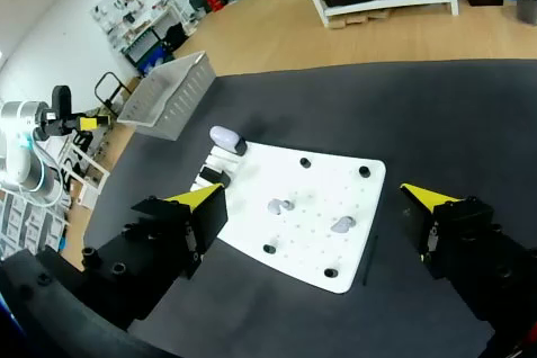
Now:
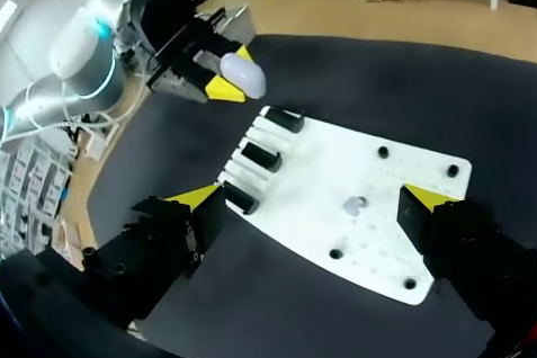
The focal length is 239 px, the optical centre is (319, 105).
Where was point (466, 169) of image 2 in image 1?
[381, 169]
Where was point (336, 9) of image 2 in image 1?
[303, 41]
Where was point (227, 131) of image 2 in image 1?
[193, 161]
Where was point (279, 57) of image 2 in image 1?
[233, 95]
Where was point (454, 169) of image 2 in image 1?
[366, 170]
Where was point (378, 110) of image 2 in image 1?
[306, 129]
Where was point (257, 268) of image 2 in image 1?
[217, 269]
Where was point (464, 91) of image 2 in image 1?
[383, 100]
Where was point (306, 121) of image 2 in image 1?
[250, 145]
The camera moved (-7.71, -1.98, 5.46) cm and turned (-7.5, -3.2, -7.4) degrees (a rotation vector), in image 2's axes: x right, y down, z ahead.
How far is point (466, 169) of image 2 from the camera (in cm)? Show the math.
Match in image 1: (381, 169)
Lens distortion: too large to triangulate
Depth: about 21.2 cm
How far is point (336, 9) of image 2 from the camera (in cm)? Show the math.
Match in image 1: (303, 41)
Lens distortion: too large to triangulate
Depth: about 188.5 cm
